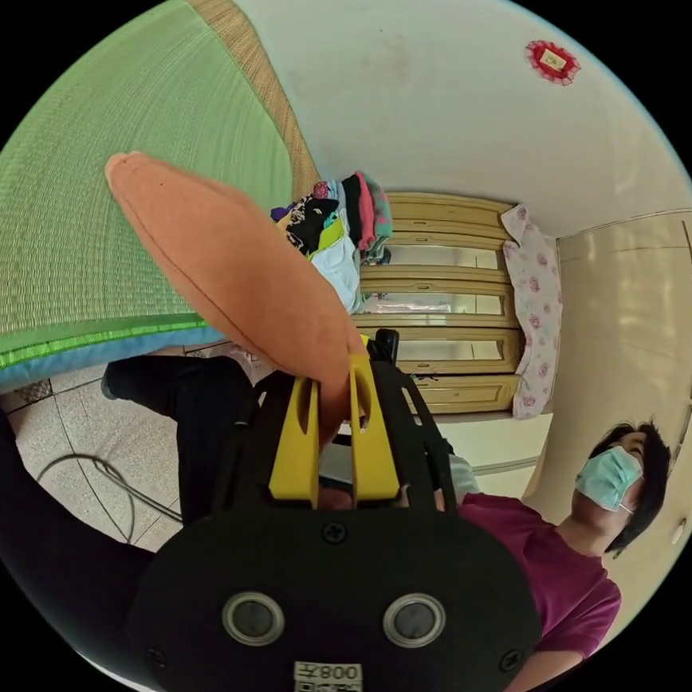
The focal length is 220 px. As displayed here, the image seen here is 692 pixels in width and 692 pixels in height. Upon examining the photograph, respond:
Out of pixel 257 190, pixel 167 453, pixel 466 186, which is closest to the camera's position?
pixel 257 190

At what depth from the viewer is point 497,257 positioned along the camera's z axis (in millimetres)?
1920

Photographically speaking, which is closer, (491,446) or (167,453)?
(167,453)

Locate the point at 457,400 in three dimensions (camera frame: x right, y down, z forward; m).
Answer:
(1.198, 0.565, 2.180)

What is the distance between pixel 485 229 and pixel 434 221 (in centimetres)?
55.2

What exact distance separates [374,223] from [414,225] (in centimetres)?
73.5

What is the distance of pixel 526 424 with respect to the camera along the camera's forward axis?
204.7 centimetres

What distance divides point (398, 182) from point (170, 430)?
2.68 meters

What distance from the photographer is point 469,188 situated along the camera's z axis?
1751 mm

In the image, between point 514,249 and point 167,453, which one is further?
point 514,249

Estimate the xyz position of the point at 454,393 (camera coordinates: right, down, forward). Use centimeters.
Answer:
(114.4, 48.2, 216.5)

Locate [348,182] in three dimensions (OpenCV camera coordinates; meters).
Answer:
(0.032, -1.168, 1.367)

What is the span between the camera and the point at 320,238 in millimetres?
896

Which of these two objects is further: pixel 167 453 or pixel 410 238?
pixel 410 238

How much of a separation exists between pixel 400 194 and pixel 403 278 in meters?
0.87

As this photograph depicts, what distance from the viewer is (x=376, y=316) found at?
2.21m

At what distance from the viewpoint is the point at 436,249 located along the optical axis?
202.0 centimetres

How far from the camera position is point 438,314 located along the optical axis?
2128 millimetres

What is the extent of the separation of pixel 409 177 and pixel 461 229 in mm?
706

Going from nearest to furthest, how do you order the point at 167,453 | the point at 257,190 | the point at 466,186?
the point at 257,190 < the point at 167,453 < the point at 466,186

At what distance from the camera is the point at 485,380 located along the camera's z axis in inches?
81.44

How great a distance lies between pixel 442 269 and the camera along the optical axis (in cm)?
203.8

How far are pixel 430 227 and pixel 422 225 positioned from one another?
8.2 centimetres
